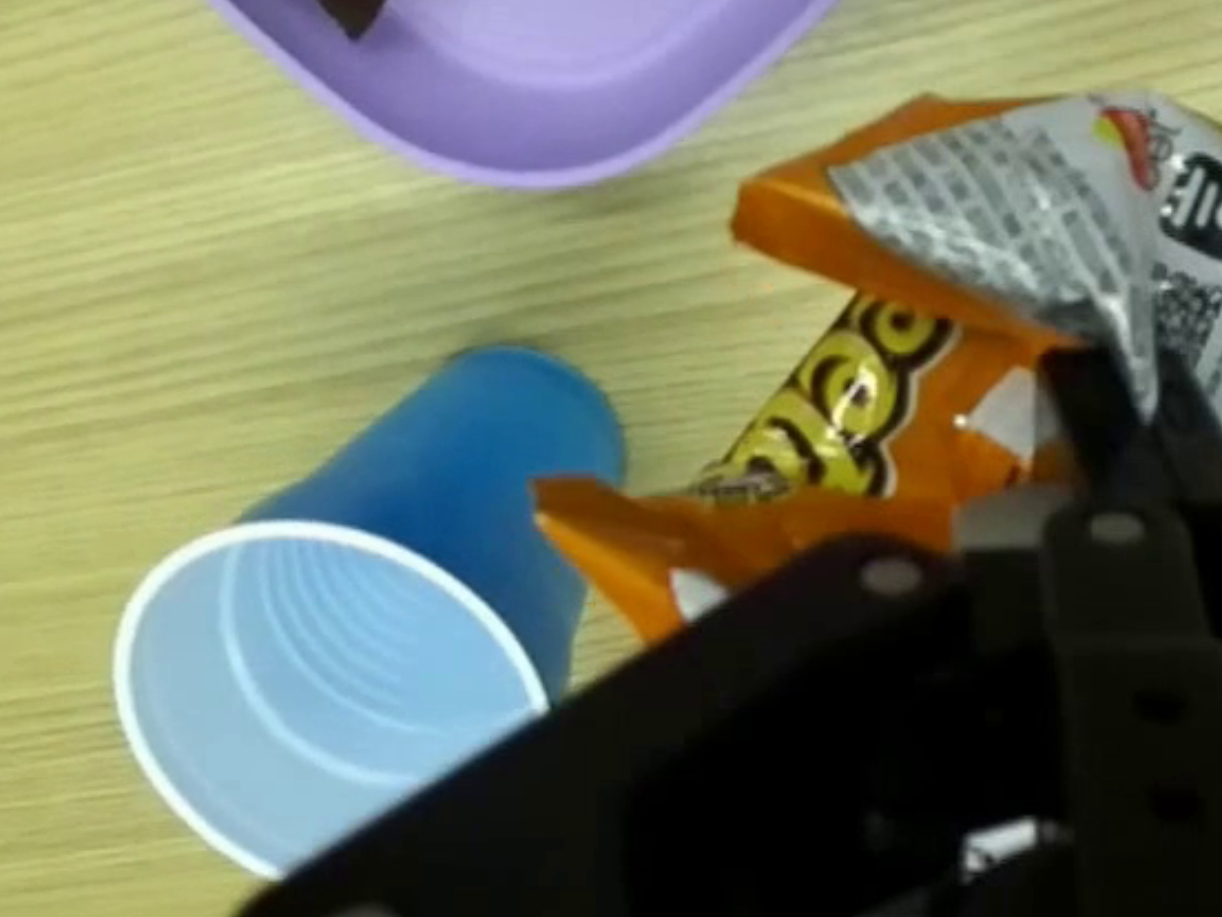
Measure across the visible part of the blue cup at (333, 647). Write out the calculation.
Actual size ≈ 13.3 cm
Opposite edges: (149, 776), (620, 448)
Size in pixels = √((620 − 149)² + (776 − 448)²) = 574 px
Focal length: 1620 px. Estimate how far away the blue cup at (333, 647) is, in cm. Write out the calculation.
Depth = focal length × actual size ÷ size in pixels = 1620 × 13.3 ÷ 574 = 37.5 cm
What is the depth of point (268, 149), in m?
0.419
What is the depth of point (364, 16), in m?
0.368
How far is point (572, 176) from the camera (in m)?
0.370
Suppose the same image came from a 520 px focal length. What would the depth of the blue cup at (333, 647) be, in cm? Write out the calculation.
Depth = focal length × actual size ÷ size in pixels = 520 × 13.3 ÷ 574 = 12.0 cm
